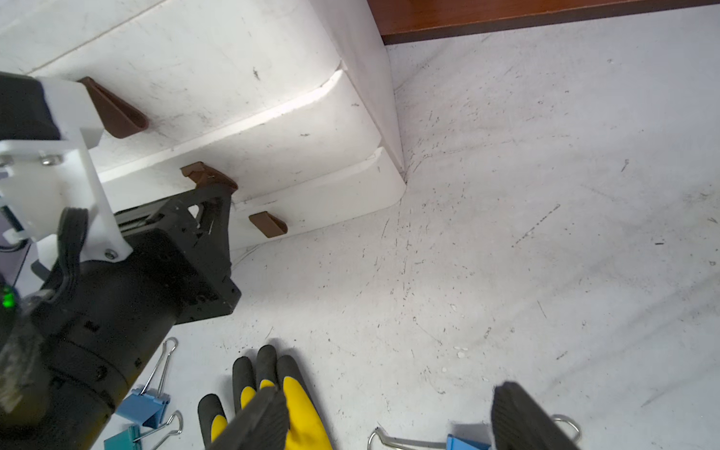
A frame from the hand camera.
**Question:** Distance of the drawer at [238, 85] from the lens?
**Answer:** approximately 0.200 m

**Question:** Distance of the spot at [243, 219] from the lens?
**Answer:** approximately 0.329 m

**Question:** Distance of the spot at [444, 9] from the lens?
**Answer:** approximately 0.373 m

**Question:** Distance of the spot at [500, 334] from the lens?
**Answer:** approximately 0.261 m

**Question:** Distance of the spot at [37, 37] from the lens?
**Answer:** approximately 0.166 m

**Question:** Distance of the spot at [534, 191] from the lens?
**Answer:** approximately 0.285 m

